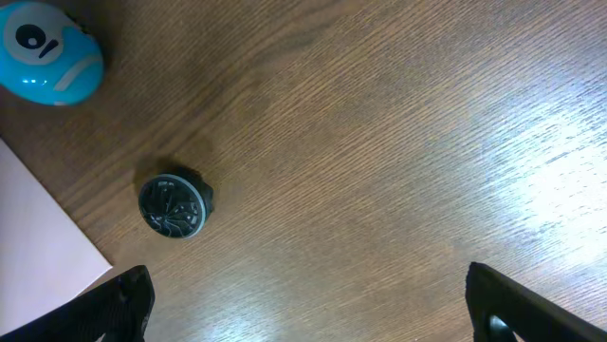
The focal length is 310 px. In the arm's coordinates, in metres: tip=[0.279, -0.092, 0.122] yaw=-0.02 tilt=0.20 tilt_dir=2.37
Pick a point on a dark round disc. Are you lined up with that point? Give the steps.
Dark round disc: at (172, 203)
Where the gripper would land: (328, 164)
Gap right in the picture ≈ -0.111 m
Gap up in the picture ≈ -0.028 m
Picture right, in the arm's axes = (cos(yaw), sin(yaw)) = (cos(-0.02), sin(-0.02)) = (1.000, -0.020)
Picture up, in the arm's axes = (-sin(yaw), cos(yaw)) = (0.020, 1.000)
Move = gap right * picture right + gap up * picture up = -0.111 * (1.000, -0.020) + (-0.028) * (0.020, 1.000) = (-0.112, -0.026) m
Target = tip + move = (0.279, -0.092) + (-0.112, -0.026) = (0.167, -0.118) m
Distance to move = sqrt((-0.112)^2 + (-0.026)^2) = 0.115 m
Lined up (within 0.02 m)? 0.115 >= 0.02, so no
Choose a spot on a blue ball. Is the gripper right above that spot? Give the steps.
Blue ball: at (51, 60)
Where the gripper would land: (328, 164)
Gap right in the picture ≈ -0.157 m
Gap up in the picture ≈ 0.070 m
Picture right, in the arm's axes = (cos(yaw), sin(yaw)) = (cos(-0.02), sin(-0.02)) = (1.000, -0.020)
Picture up, in the arm's axes = (-sin(yaw), cos(yaw)) = (0.020, 1.000)
Move = gap right * picture right + gap up * picture up = -0.157 * (1.000, -0.020) + 0.070 * (0.020, 1.000) = (-0.156, 0.073) m
Target = tip + move = (0.279, -0.092) + (-0.156, 0.073) = (0.123, -0.019) m
Distance to move = sqrt((-0.156)^2 + 0.073^2) = 0.172 m
Lined up (within 0.02 m)? 0.172 >= 0.02, so no
